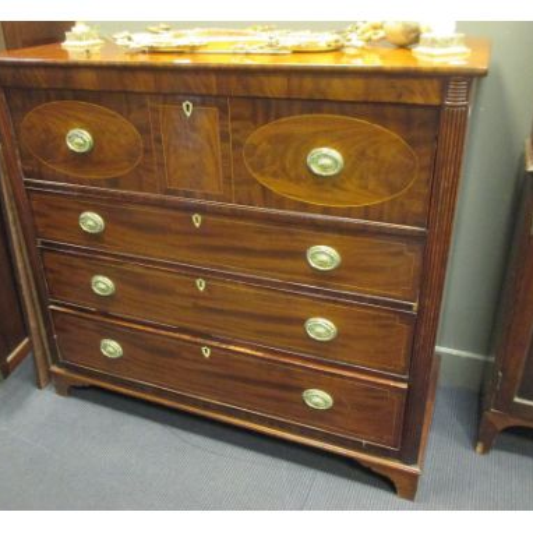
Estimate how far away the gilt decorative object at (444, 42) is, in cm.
100.4
